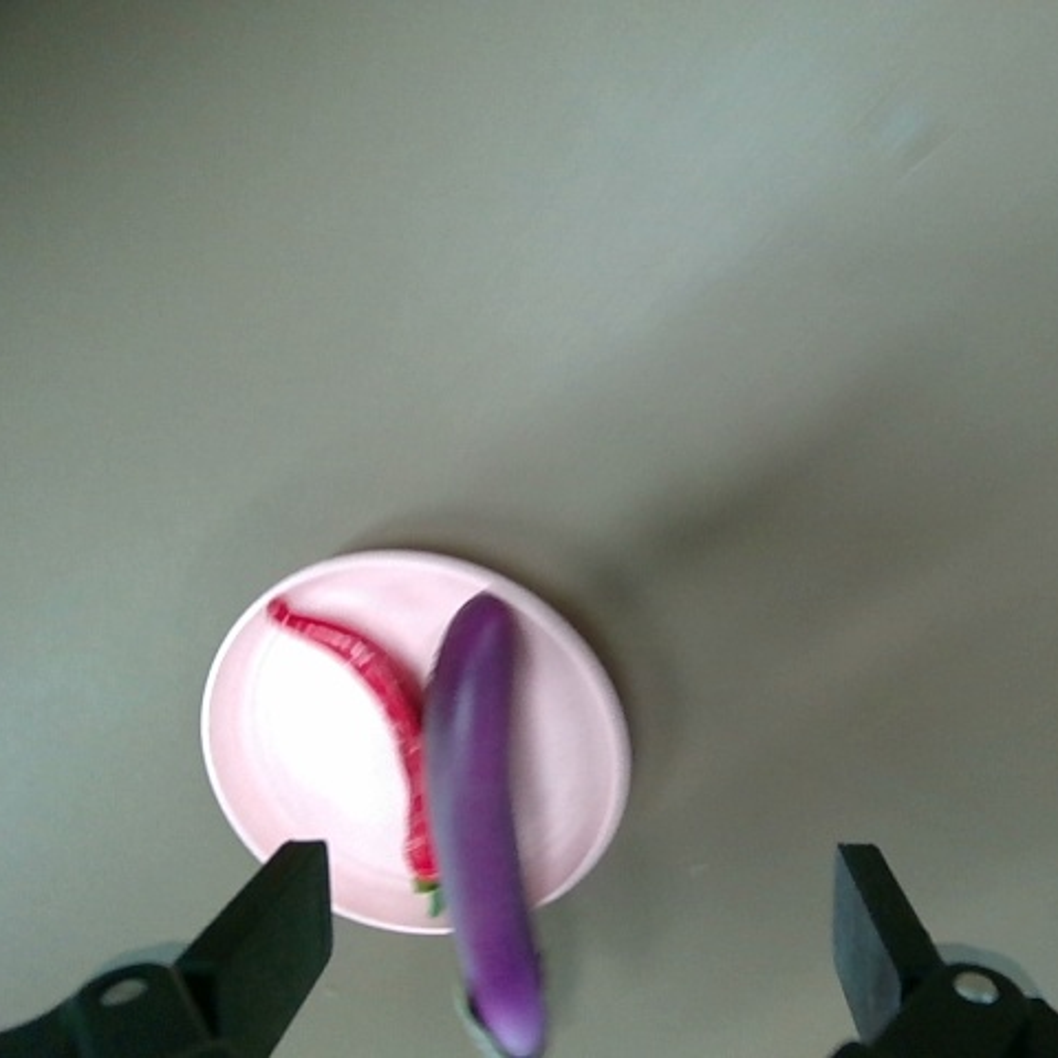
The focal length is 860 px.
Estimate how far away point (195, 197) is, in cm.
35.5
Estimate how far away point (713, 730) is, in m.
0.412
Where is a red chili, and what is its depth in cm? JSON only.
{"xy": [375, 666], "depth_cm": 40.0}
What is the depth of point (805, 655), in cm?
39.7
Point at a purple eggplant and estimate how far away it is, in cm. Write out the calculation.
Location: (472, 677)
Endpoints: (435, 830), (515, 824)
Size in pixels = sqrt((515 - 435)**2 + (830 - 824)**2) = 80 px
Actual size ~ 3.4 cm
Depth = focal length * actual size / size in pixels = 860 * 3.4 / 80 = 36.5 cm
